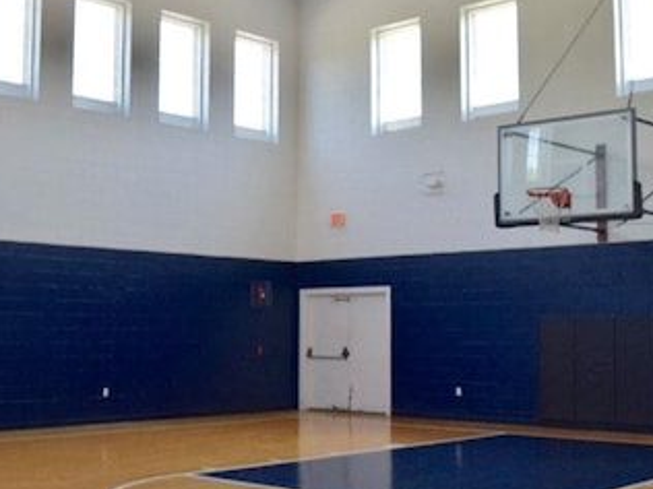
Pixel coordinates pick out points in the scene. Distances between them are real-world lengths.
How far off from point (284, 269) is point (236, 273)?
3.24 feet

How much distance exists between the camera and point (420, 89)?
541 inches

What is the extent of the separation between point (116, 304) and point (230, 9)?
461 centimetres

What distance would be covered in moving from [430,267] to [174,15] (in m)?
4.84

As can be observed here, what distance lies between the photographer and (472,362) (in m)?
12.8

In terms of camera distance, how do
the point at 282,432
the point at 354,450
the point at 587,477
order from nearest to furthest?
the point at 587,477 < the point at 354,450 < the point at 282,432

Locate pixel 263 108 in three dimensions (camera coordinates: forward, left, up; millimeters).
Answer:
(14710, 939, 2025)

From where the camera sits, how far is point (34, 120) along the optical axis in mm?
11717

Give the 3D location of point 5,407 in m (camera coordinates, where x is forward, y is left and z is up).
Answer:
(11.26, 3.69, -1.87)

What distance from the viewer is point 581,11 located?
12185mm

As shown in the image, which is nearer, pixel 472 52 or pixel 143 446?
pixel 143 446

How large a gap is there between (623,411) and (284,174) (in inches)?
236

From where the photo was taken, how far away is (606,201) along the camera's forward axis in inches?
417

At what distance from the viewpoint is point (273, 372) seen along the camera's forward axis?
14417 millimetres

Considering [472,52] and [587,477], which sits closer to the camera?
[587,477]

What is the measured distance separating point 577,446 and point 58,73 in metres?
7.38

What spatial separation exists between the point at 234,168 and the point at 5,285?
12.9ft

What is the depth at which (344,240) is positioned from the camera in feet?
47.1

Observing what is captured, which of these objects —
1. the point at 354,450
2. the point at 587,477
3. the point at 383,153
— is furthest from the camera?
the point at 383,153

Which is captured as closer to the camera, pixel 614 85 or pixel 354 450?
pixel 354 450

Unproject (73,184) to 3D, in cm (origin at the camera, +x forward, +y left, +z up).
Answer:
(1209, 311, 74)

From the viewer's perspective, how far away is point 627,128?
1057 cm

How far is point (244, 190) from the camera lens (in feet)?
46.4
